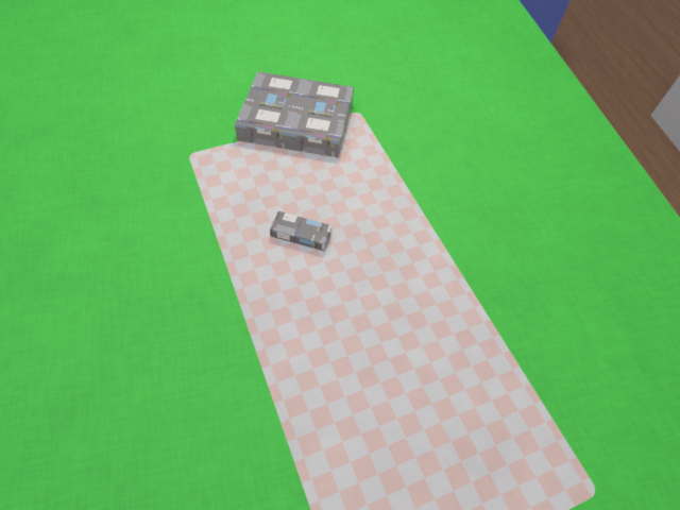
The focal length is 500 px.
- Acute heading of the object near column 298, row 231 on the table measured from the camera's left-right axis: 17°
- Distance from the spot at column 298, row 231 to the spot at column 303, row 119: 16.0 cm
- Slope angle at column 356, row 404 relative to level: 0°
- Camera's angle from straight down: 33°
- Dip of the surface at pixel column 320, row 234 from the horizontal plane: 1°
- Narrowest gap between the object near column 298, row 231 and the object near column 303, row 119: 10.6 cm
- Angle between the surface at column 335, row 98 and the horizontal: 0°
